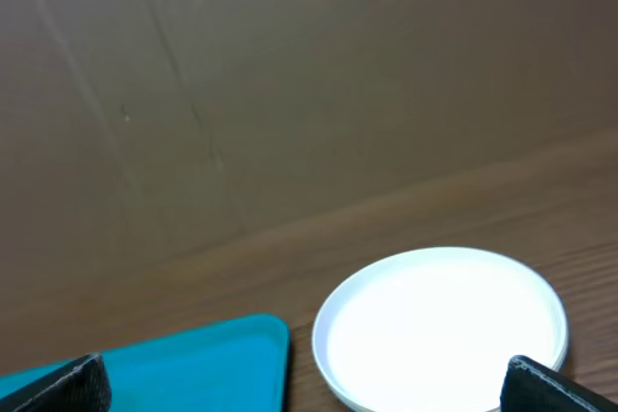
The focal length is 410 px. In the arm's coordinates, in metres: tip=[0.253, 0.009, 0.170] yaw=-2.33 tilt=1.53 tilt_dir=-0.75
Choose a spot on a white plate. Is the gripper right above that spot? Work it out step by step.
White plate: at (440, 331)
Going straight down, the gripper lands: below the picture
Offset right in the picture ~ 0.055 m
Offset up in the picture ~ 0.192 m
Picture right, in the arm's axes = (cos(yaw), sin(yaw)) = (cos(-2.33), sin(-2.33)) = (-0.688, -0.725)
Picture up, in the arm's axes = (-sin(yaw), cos(yaw)) = (0.725, -0.688)
Move = offset right * picture right + offset up * picture up = 0.055 * (-0.688, -0.725) + 0.192 * (0.725, -0.688) = (0.101, -0.172) m
New position = tip + move = (0.253, 0.009) + (0.101, -0.172) = (0.354, -0.163) m
Distance to move = sqrt(0.101**2 + (-0.172)**2) = 0.199 m
Lined up (within 0.02 m)? 0.199 >= 0.02, so no
